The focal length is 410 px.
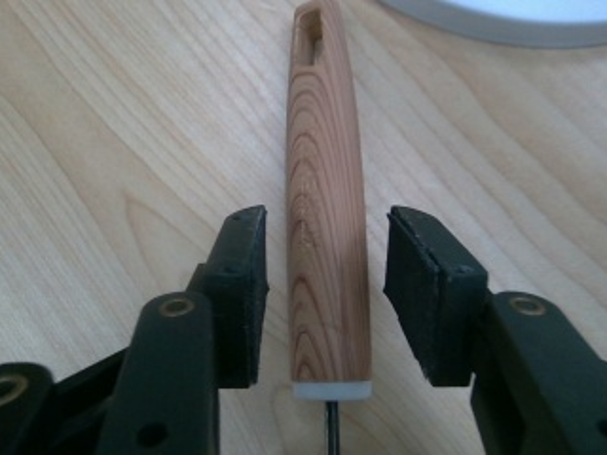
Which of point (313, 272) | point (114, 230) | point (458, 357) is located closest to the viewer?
point (458, 357)

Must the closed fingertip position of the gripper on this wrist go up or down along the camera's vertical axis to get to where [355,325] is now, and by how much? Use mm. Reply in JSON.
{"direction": "down", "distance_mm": 19}

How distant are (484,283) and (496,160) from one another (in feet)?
0.255

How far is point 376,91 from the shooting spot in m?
0.140

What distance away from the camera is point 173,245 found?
0.131m

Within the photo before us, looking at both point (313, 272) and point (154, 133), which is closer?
point (313, 272)

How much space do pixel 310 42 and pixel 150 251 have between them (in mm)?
86

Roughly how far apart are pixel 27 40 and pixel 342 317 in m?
0.146

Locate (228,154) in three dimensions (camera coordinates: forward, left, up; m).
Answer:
(0.136, 0.025, 0.024)

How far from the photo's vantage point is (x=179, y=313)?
0.068m

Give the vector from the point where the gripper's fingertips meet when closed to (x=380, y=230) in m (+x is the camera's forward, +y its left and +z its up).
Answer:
(0.019, -0.015, 0.006)

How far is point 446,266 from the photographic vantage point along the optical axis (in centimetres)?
7.3

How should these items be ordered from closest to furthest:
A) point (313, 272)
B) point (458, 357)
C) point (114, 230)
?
point (458, 357) → point (313, 272) → point (114, 230)

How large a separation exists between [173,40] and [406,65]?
82mm

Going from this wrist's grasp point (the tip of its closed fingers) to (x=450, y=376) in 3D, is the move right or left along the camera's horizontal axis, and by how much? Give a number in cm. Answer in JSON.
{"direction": "right", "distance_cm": 1.9}

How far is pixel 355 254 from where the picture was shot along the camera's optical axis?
9.8 centimetres

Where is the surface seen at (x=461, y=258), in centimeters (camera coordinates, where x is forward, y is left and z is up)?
(7.6, -2.9, -0.6)

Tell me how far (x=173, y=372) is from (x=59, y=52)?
139 mm

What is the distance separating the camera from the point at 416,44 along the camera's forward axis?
0.470 feet

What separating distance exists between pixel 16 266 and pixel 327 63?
118 millimetres

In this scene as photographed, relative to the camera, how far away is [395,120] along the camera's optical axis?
0.453 feet

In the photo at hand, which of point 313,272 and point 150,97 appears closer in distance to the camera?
point 313,272

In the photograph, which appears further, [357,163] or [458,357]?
[357,163]

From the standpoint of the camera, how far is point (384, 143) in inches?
5.37

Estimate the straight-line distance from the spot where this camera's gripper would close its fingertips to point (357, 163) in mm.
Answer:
29

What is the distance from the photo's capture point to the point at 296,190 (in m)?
0.120

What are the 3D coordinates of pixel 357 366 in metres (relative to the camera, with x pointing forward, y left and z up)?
(0.105, -0.014, -0.036)
